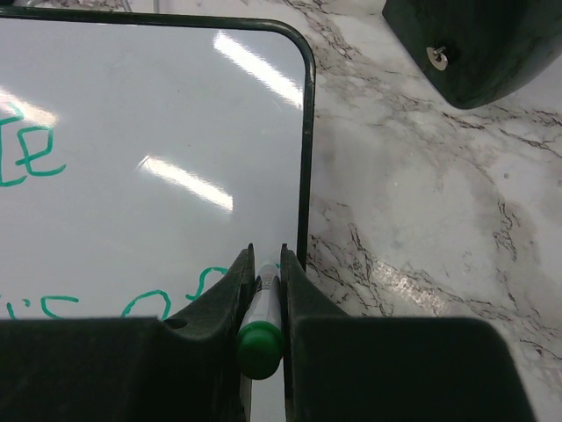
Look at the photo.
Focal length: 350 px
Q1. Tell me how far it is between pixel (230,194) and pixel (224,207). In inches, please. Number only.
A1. 0.3

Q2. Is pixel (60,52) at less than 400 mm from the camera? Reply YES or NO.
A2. YES

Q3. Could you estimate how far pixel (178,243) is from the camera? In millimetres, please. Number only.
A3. 199

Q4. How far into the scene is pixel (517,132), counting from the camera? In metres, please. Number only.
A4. 0.244

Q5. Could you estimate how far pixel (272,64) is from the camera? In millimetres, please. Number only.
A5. 183

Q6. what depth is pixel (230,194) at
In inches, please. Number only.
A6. 7.7

